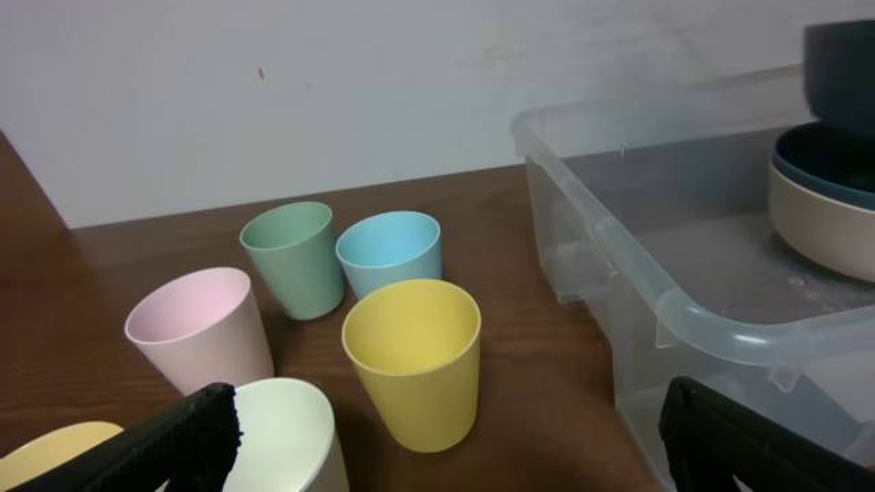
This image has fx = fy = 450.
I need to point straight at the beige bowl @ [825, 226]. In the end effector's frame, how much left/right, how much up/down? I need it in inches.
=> Right: 10.7 in, then down: 2.0 in
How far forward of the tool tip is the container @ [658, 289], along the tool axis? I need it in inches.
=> Around 2.9 in
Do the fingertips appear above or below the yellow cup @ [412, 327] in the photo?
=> Below
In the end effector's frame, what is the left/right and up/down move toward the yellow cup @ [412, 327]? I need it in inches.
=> Left: 0.7 in, then down: 3.9 in
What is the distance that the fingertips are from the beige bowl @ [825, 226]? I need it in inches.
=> Around 13.7 in
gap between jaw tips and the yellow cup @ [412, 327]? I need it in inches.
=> Around 7.5 in
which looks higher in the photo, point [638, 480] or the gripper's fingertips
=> The gripper's fingertips
